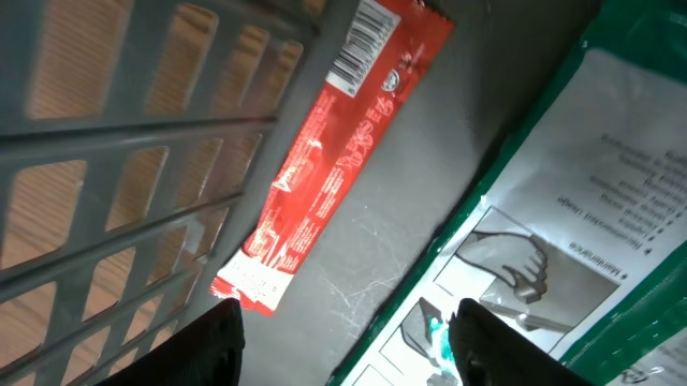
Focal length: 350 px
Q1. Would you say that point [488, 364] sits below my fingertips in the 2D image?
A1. Yes.

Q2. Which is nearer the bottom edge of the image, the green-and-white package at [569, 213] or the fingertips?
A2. The fingertips are nearer the bottom of the image than the green-and-white package at [569, 213].

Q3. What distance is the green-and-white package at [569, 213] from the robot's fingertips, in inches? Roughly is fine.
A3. Roughly 3 in.

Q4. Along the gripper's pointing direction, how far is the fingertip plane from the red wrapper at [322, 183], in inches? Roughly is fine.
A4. I'd say 2 in.

